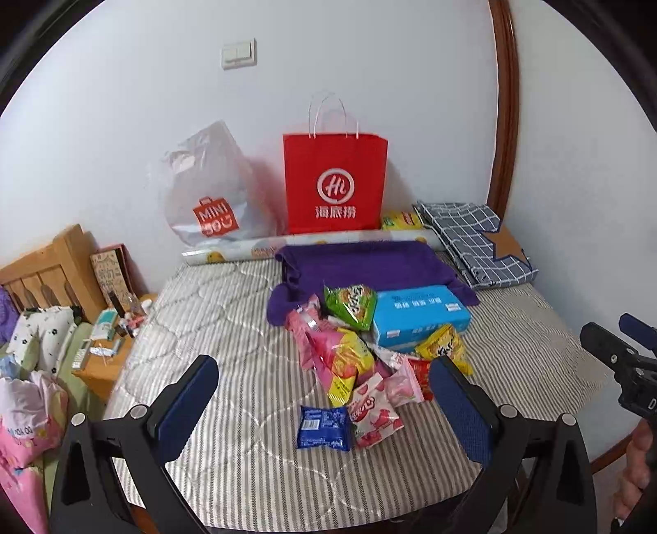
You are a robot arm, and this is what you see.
Out of pixel [193, 463] and pixel [120, 354], closest to the camera is pixel [193, 463].
A string stretched from pixel [423, 157] to pixel [226, 454] would measure 80 cm.
Along the camera's viewing axis, pixel [423, 157] is 63 cm out.
Of pixel [417, 333] and pixel [464, 402], the more distant from the viewpoint is pixel [417, 333].
Checking pixel [247, 345] against pixel [226, 454], the one with less depth is pixel [226, 454].
A straight line from pixel [247, 345] to pixel [193, 463] would be 20 cm long.
